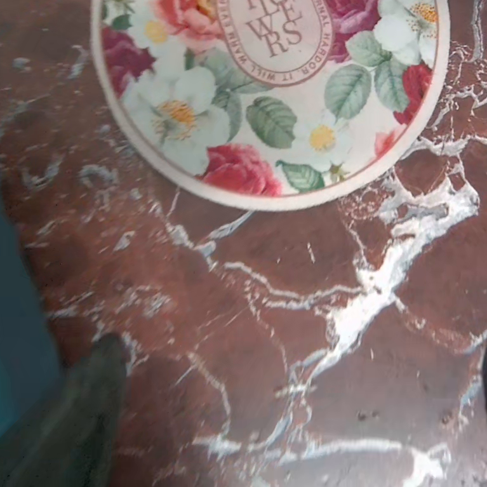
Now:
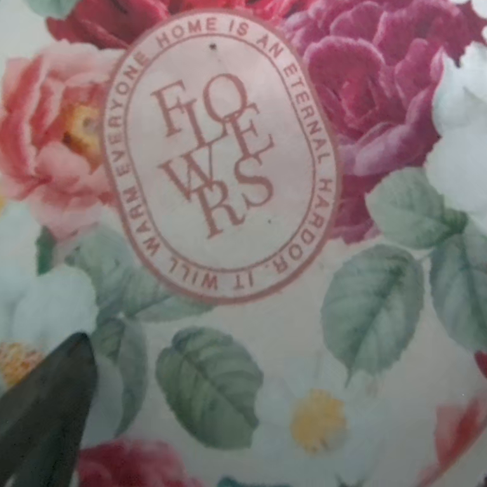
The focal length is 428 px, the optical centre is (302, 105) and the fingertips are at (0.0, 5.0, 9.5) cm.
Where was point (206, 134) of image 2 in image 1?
[269, 10]
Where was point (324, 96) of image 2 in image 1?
out of view
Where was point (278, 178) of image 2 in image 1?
[304, 31]
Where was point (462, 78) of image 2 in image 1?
out of view
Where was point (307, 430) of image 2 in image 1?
[317, 141]
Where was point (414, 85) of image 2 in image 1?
out of view
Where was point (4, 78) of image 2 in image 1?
out of view
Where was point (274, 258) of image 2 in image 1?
[302, 68]
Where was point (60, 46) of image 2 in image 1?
out of view
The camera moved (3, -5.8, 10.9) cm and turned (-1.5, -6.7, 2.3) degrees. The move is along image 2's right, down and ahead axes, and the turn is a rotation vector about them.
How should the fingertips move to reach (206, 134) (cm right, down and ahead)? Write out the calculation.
Match in image 1: (269, 10)
Lens distortion: small, but non-square pixels can throw off triangulation
Depth ≈ 10.7 cm
Right of the camera = (x − centre x) × depth / focal length = (206 − 302) × 10.7 / 428 = -2.4 cm
Down from the camera = (y − centre y) × depth / focal length = (134 − 105) × 10.7 / 428 = 0.7 cm
From the fingertips = (right, down, depth) − fingertips = (-2.4, 0.7, 10.7) − (0.0, 5.0, 9.5) = (-2.4, -4.3, 1.2) cm
Between the fingers? no
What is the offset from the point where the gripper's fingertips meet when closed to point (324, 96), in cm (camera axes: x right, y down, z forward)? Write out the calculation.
Match in image 1: out of view, so can't triangulate
Depth ≈ 10.8 cm
Right of the camera = (x − centre x) × depth / focal length = (324 − 302) × 10.8 / 428 = 0.6 cm
Down from the camera = (y − centre y) × depth / focal length = (96 − 105) × 10.8 / 428 = -0.2 cm
From the fingertips = (right, down, depth) − fingertips = (0.6, -0.2, 10.8) − (0.0, 5.0, 9.5) = (0.6, -5.2, 1.3) cm
Between the fingers? no
